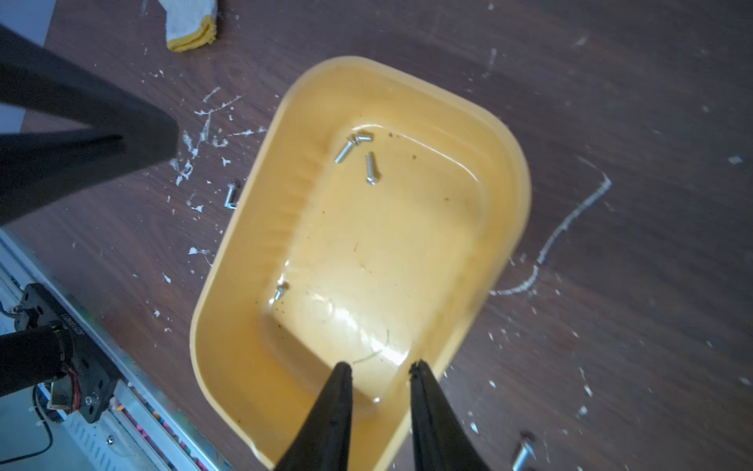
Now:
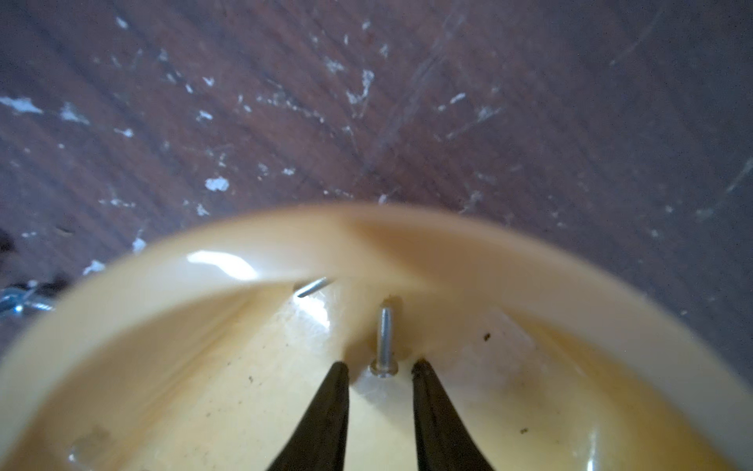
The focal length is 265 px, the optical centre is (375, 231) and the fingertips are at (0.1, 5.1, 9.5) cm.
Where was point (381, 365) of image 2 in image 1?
[370, 178]
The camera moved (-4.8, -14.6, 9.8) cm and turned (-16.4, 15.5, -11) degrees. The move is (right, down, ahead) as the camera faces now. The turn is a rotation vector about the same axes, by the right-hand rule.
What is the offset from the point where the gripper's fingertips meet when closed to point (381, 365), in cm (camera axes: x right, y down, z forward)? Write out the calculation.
Same point in image 1: (370, 178)
Lens distortion: small
Corrected for the turn = (370, 178) rotated by (16.4, -15.5, 11) degrees = (312, 80)
Shift in y = 80 - 365 = -285 px
Pixels from centre = 80 - 231 = -151 px
Depth = (focal length × move down - pixels from centre × move ahead) / shift = (265 × (-14.6) - (-151) × 9.8) / (-285) = (-3869 - (-1479.8)) / (-285) = -2389.2 / (-285) = 8.4 cm
Right of the camera ≈ 0.2 cm
Down from the camera ≈ 4.0 cm
Offset = (right, down, depth) - fingertips = (0.2, 4.0, 8.4) - (0.1, 5.1, 9.5) = (0.1, -1.1, -1.1) cm
Is that point where the fingertips would close? maybe
